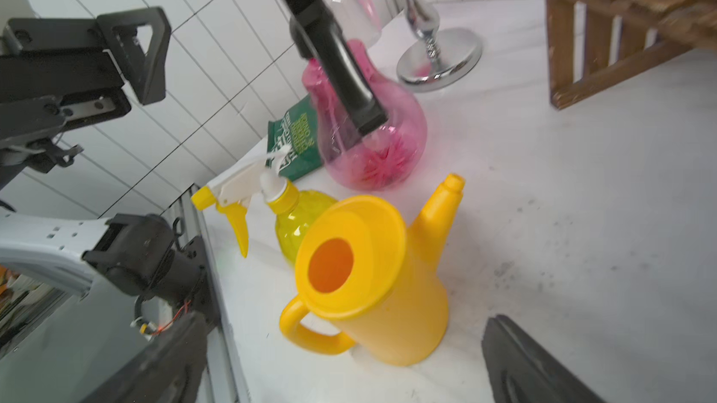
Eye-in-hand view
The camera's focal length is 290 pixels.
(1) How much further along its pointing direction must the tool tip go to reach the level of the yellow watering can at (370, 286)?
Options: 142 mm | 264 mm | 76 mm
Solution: 76 mm
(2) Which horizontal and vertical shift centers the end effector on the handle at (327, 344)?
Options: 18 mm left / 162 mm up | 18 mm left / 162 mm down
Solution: 18 mm left / 162 mm down
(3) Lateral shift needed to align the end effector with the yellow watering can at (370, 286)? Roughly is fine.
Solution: 15 mm right.
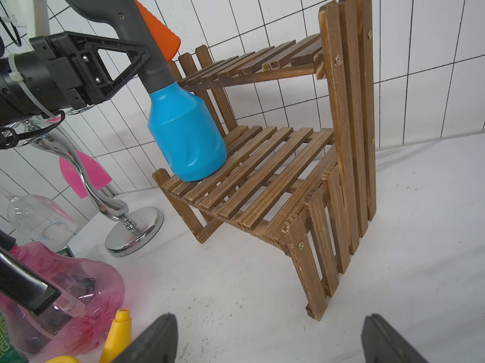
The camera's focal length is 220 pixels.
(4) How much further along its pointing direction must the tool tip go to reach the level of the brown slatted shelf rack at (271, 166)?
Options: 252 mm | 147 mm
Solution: 252 mm
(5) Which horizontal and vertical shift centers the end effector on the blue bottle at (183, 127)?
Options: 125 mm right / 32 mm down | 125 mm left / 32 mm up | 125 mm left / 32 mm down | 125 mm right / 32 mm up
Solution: 125 mm left / 32 mm up
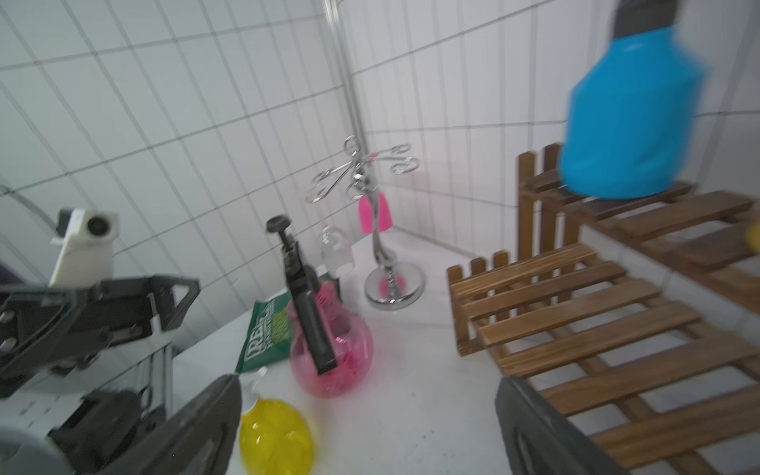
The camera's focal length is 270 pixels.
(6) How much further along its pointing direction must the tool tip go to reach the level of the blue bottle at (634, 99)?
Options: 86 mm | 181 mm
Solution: 181 mm
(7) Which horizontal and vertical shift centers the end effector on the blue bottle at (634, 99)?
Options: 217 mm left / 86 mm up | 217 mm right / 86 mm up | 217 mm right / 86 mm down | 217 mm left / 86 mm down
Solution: 217 mm right / 86 mm up
